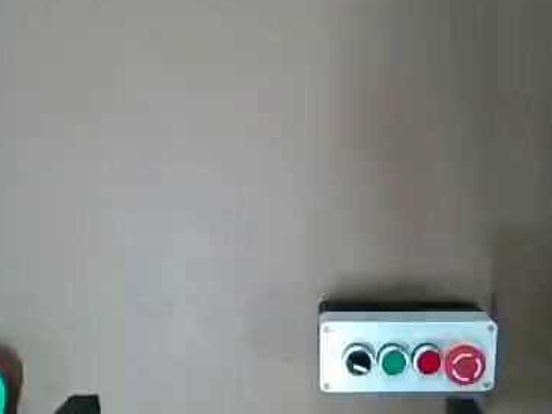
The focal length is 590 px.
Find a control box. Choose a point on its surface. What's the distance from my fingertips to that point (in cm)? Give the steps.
Where the fingertips would meet: at (277, 407), depth ≈ 15.6 cm
Control box: at (406, 347), depth ≈ 55.8 cm
Ahead = object depth - fingertip depth = 55.8 - 15.6 = 40.2 cm
Right of the fingertips ≈ 10.3 cm
Down from the fingertips ≈ 7.3 cm
Straight-line distance = √(ahead² + right² + down²) = √(40.2² + 10.3² + 7.3²) = 42.1 cm
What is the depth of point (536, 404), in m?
0.642
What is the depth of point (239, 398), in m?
0.637
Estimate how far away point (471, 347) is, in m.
0.550
